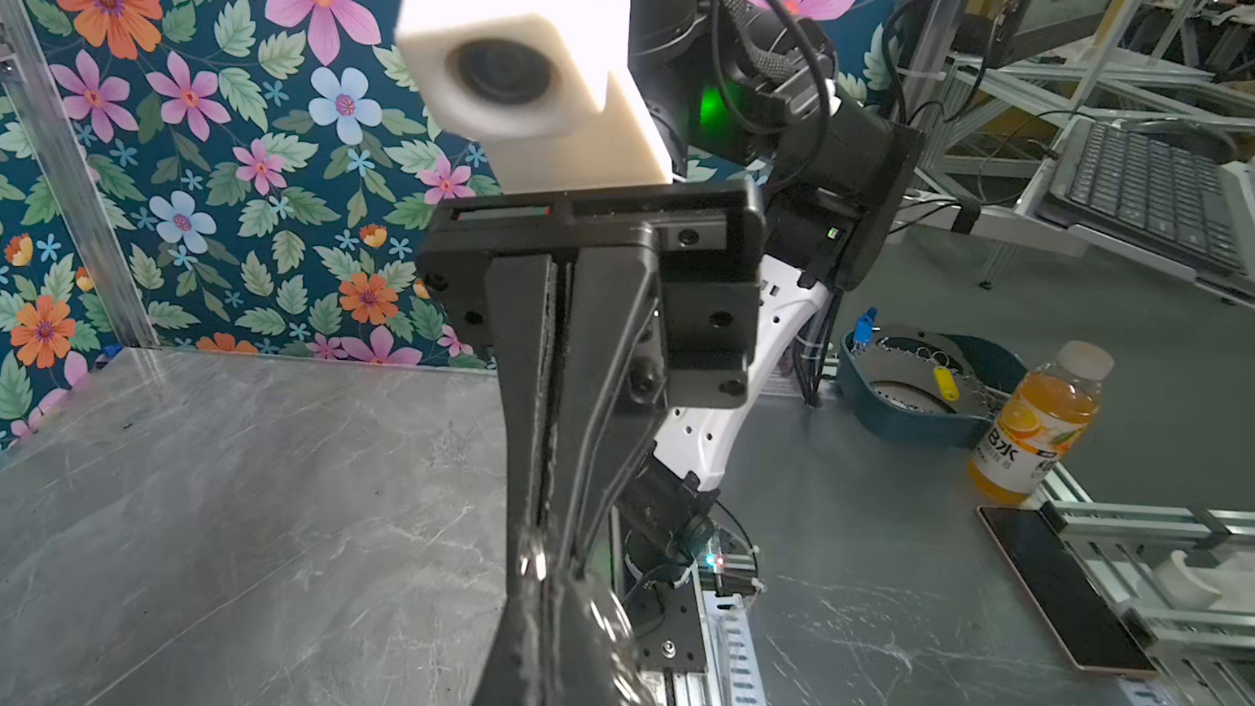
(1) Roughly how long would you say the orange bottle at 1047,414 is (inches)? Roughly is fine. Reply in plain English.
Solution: From one end to the other, the orange bottle at 1047,414 is roughly 8in.
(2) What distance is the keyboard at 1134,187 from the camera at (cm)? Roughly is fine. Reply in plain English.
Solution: The keyboard at 1134,187 lies at roughly 49cm from the camera.
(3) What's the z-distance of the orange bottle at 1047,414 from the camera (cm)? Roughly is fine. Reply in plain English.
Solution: Relative to the camera, the orange bottle at 1047,414 sits at a depth of 59cm.
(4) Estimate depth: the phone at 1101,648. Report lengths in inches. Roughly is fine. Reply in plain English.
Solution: The depth of the phone at 1101,648 is 21in.
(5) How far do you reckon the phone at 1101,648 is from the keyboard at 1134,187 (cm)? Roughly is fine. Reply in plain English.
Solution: The direct distance between the phone at 1101,648 and the keyboard at 1134,187 works out to 41cm.
